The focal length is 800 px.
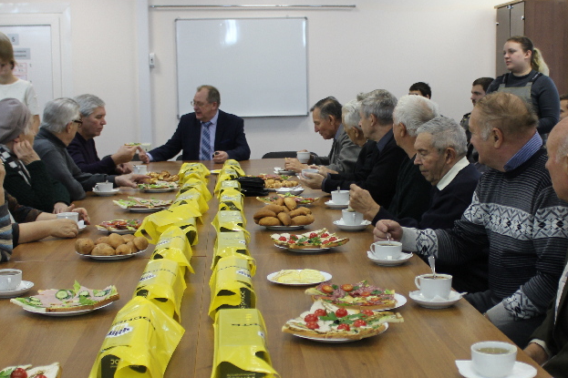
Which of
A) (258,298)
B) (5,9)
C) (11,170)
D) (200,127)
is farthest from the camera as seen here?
(5,9)

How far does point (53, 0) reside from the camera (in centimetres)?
906

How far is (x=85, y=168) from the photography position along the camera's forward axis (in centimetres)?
569

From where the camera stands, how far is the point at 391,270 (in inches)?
105

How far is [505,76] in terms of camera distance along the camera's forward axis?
643 centimetres

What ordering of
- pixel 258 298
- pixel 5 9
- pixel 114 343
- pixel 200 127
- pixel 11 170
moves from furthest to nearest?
1. pixel 5 9
2. pixel 200 127
3. pixel 11 170
4. pixel 258 298
5. pixel 114 343

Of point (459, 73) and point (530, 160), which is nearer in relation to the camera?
point (530, 160)

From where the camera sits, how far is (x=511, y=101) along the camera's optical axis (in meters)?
2.81

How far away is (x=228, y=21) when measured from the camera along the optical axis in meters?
9.15

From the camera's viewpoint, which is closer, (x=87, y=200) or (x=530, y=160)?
(x=530, y=160)

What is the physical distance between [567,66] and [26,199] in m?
6.12

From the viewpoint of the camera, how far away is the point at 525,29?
830 centimetres

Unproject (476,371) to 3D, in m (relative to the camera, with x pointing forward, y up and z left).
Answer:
(1.63, -0.38, -0.40)

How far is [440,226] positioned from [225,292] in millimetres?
1539

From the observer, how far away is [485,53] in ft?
30.7

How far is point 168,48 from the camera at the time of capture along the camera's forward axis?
916cm

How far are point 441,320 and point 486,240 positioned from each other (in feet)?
3.58

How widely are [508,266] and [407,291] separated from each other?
60 centimetres

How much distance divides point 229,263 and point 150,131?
7284 mm

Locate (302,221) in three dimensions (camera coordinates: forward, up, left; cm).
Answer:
(348, -14, -8)

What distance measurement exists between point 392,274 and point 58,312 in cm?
105

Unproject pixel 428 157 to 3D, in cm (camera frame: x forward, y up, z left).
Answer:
(340, 14, -61)
